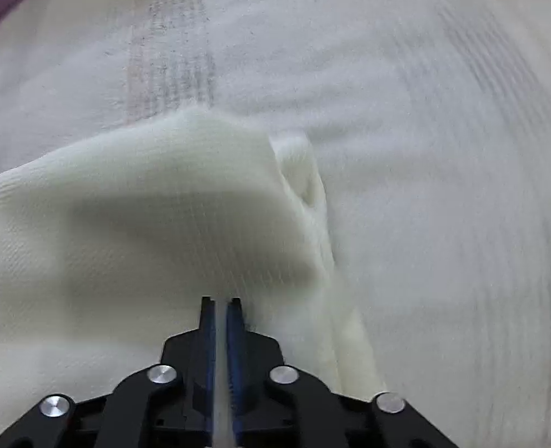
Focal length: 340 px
Determine whether the spot at (x=475, y=267) is positioned at a distance of less than 10 centimeters from the camera. (yes/no)

no

Estimate the distance that separates the spot at (x=82, y=298) and the spot at (x=373, y=232).

roughly 14.3 centimeters

I want to know how far the spot at (x=256, y=194) is from the camera.

roughly 13.2 centimeters

How much distance separates the camera from the spot at (x=373, y=232)?

roughly 16.5 centimeters

Is the spot at (x=254, y=83) farther from the camera than the spot at (x=13, y=247)? (yes/no)

yes

which one closer to camera, the spot at (x=82, y=298) or the spot at (x=499, y=113)?

the spot at (x=82, y=298)

Kindly provide the distance between the spot at (x=499, y=113) and the spot at (x=13, y=247).

roughly 27.7 centimeters

